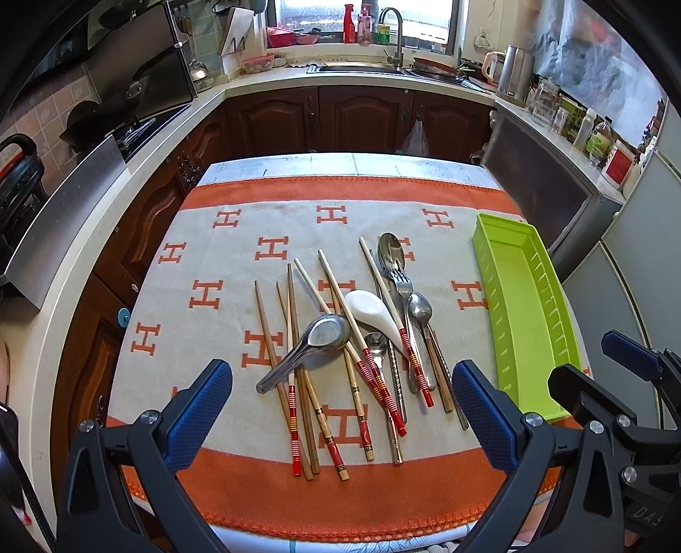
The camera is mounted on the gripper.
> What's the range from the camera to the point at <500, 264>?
34.6 cm
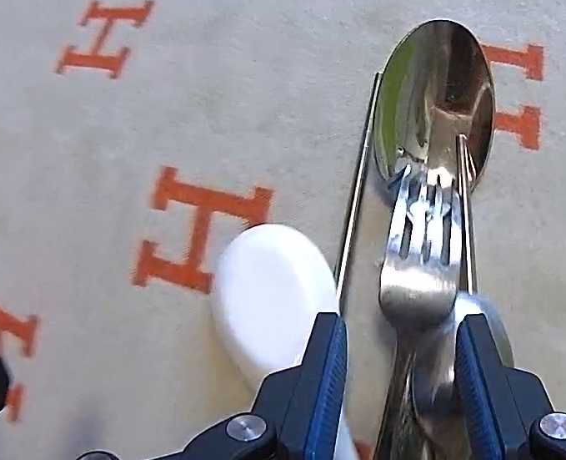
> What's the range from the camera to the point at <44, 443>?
17.3 cm
